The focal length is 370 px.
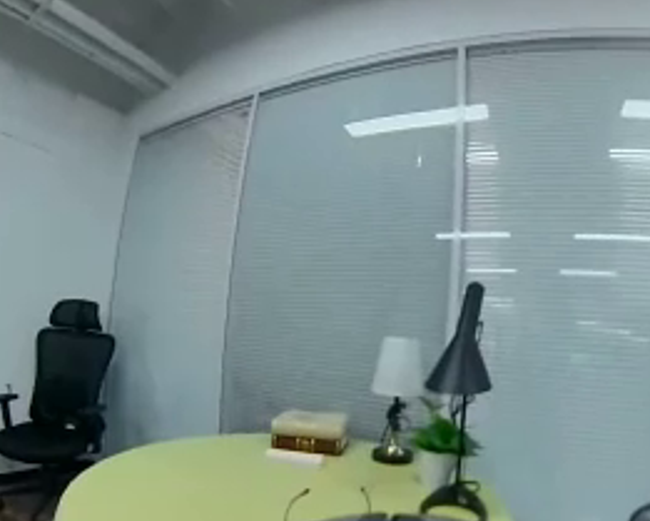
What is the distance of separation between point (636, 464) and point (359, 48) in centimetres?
217.1

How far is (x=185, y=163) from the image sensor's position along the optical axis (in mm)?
2301

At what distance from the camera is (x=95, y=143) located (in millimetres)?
2554

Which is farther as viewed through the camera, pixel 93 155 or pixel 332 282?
pixel 93 155

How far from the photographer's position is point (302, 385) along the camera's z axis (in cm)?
154.4

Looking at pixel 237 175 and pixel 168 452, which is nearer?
pixel 168 452

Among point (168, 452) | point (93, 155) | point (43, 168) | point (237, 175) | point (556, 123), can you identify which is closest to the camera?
point (168, 452)

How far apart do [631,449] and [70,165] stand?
3.380 meters

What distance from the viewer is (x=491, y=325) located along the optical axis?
1229 mm

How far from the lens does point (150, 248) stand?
2.297 meters

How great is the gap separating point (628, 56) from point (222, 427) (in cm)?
246.9

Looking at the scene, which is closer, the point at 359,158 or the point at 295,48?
the point at 359,158

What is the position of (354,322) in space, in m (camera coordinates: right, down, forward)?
(0.118, 0.250, 1.492)

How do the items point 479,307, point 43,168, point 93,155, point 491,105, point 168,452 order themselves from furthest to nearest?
1. point 93,155
2. point 43,168
3. point 491,105
4. point 168,452
5. point 479,307

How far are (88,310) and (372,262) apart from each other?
1.800 meters

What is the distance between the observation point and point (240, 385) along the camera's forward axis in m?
1.711

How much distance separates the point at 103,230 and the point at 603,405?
298.5cm

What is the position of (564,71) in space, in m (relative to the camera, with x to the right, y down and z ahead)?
(0.940, -0.818, 1.310)

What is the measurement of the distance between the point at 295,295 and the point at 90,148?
6.566ft

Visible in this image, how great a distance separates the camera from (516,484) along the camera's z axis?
3.408ft

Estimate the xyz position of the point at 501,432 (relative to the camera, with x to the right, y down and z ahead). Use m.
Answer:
(0.610, 0.589, 1.116)

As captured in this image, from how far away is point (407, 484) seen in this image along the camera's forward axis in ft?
2.655

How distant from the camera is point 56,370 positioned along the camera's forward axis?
2006 millimetres
